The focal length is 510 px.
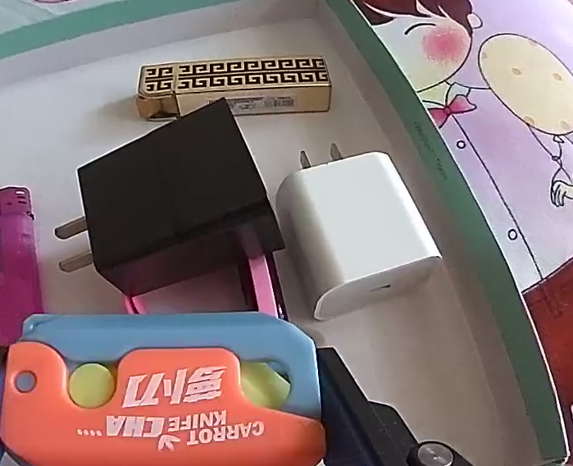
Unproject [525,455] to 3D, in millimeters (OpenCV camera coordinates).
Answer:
(80, 68, 137)

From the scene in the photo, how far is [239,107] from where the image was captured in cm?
20.5

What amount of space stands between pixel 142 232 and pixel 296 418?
0.209 feet

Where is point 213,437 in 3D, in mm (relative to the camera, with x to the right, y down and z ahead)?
(-13, 41, 94)

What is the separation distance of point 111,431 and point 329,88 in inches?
6.22

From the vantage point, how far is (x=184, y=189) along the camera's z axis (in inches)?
5.22

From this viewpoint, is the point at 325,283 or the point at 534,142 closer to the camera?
the point at 325,283

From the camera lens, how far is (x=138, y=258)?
0.424 feet

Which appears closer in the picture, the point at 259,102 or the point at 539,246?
the point at 539,246

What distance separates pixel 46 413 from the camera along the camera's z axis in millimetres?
91

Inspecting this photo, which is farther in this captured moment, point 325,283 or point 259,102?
point 259,102

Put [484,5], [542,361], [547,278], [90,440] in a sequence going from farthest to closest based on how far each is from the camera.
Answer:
1. [484,5]
2. [547,278]
3. [542,361]
4. [90,440]

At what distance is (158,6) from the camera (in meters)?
0.217

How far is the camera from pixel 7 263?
0.160 metres

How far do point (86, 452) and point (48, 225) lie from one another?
0.376 feet

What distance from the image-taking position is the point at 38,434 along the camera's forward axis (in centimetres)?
8.9

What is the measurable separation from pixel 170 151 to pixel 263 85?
0.076m

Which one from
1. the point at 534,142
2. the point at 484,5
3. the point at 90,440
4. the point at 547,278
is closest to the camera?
the point at 90,440

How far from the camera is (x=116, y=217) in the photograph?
13.3cm

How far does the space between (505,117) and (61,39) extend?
210 mm

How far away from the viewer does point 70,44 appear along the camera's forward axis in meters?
0.216

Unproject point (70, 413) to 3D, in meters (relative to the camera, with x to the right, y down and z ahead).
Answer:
(-0.043, 0.038, 0.092)
